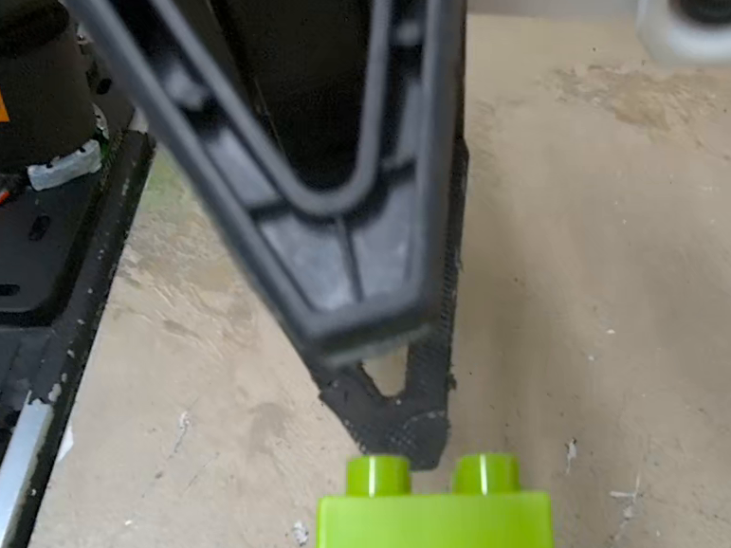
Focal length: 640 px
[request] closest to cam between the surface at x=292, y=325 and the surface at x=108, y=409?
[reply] Of the surface at x=292, y=325 and the surface at x=108, y=409, the lower depth value goes to the surface at x=292, y=325.
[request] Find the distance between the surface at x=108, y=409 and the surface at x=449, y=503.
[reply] distance from the surface at x=108, y=409 to the surface at x=449, y=503 is roughly 19.6 cm
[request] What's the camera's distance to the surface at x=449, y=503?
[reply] Seen from the camera, the surface at x=449, y=503 lies at a depth of 8.3 cm.
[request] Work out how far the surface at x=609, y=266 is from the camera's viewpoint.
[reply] From the viewpoint of this photo, the surface at x=609, y=266 is 31.9 cm away.
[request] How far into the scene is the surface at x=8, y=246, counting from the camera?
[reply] The surface at x=8, y=246 sits 28.4 cm from the camera.
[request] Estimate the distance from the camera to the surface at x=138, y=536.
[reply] The camera's distance to the surface at x=138, y=536 comes out to 21.4 cm.
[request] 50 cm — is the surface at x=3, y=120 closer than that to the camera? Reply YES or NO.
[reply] YES
